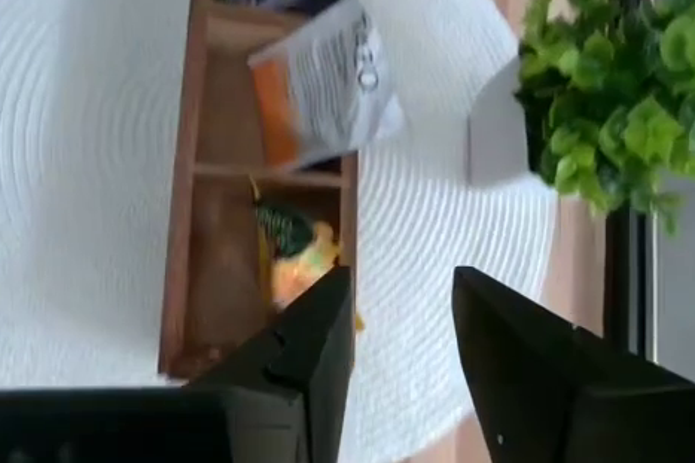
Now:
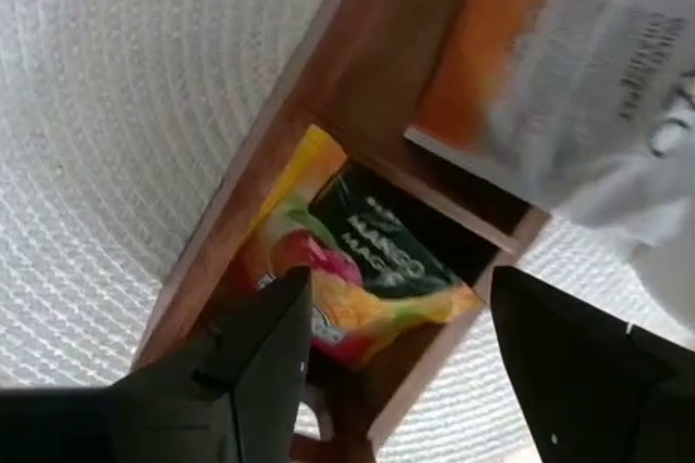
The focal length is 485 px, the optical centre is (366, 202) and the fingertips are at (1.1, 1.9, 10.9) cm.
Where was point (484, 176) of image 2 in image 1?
[314, 160]
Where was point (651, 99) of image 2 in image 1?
[350, 68]
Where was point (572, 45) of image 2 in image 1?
[310, 73]
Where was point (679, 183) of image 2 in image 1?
[386, 91]
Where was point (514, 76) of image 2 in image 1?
[297, 105]
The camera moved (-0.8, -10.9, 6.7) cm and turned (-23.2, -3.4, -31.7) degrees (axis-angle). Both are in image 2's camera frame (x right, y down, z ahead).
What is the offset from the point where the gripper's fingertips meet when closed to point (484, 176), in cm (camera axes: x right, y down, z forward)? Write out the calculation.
In image 1: (314, 160)
Lens distortion: small
Without the rotation = (314, 160) rotated by (23.2, 3.4, 31.7) degrees = (429, -63)
Shift in y = -63 - 176 = -239 px
Pixels from centre = -63 - 202 = -265 px
Depth = (focal length · move down - pixels from centre · move ahead) / shift = (485 · (-10.9) - (-265) · 6.7) / (-239) = (-5286.5 - (-1775.5)) / (-239) = -3511 / (-239) = 14.7 cm
Right of the camera = (x - centre x) · depth / focal length = (484 - 366) · 14.7 / 485 = 3.6 cm
Down from the camera = (y - centre y) · depth / focal length = (176 - 202) · 14.7 / 485 = -0.8 cm
From the fingertips = (right, down, depth) - fingertips = (3.6, -0.8, 14.7) - (1.1, 1.9, 10.9) = (2.5, -2.7, 3.8) cm
Would the fingertips close on that exact spot? no
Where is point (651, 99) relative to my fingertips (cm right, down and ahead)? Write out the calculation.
In image 1: (350, 68)
Lens distortion: small
Without the rotation = (350, 68) rotated by (23.2, 3.4, 31.7) degrees = (529, -151)
Shift in y = -151 - 99 = -250 px
Pixels from centre = -151 - 202 = -353 px
Depth = (focal length · move down - pixels from centre · move ahead) / shift = (485 · (-10.9) - (-353) · 6.7) / (-250) = (-5286.5 - (-2365.1)) / (-250) = -2921.4 / (-250) = 11.7 cm
Right of the camera = (x - centre x) · depth / focal length = (651 - 366) · 11.7 / 485 = 6.9 cm
Down from the camera = (y - centre y) · depth / focal length = (99 - 202) · 11.7 / 485 = -2.5 cm
From the fingertips = (right, down, depth) - fingertips = (6.9, -2.5, 11.7) - (1.1, 1.9, 10.9) = (5.8, -4.4, 0.8) cm
Would the fingertips close on that exact spot? no
